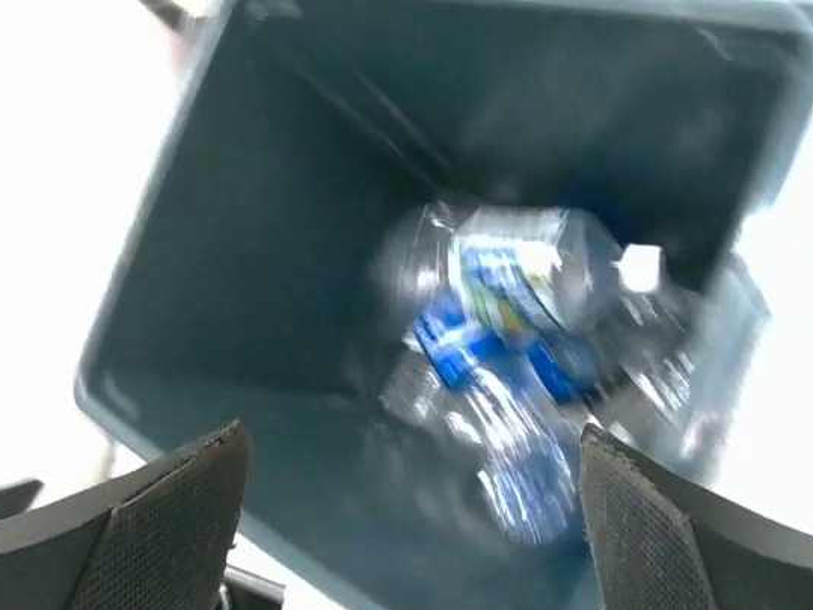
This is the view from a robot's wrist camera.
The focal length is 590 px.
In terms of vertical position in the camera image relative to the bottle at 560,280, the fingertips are further down.
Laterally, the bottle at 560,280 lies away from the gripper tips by 9.6 centimetres to the right.
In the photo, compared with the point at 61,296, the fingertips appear lower.
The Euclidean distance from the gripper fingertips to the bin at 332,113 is 34.1 centimetres.
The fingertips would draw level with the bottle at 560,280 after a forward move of 25.0 centimetres.
